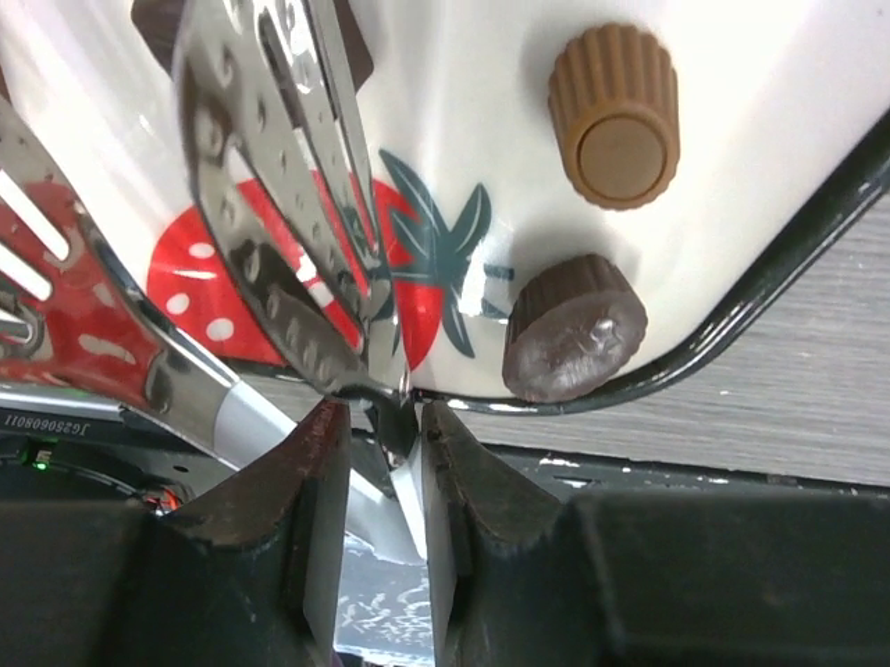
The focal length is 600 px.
the on-screen vertical direction for getting the tan round chocolate at pixel (616, 114) to the dark round chocolate at pixel (573, 330) is down
Pushing the tan round chocolate at pixel (616, 114) to the dark round chocolate at pixel (573, 330) moves it, in depth from the camera, farther
to get centred horizontally in the frame, the tan round chocolate at pixel (616, 114) needs to go left.
